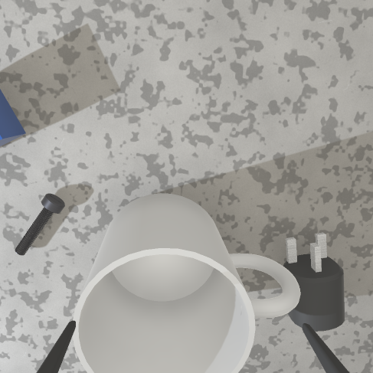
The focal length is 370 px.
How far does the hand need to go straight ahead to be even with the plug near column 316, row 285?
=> approximately 73 mm
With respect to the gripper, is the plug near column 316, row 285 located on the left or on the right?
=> right
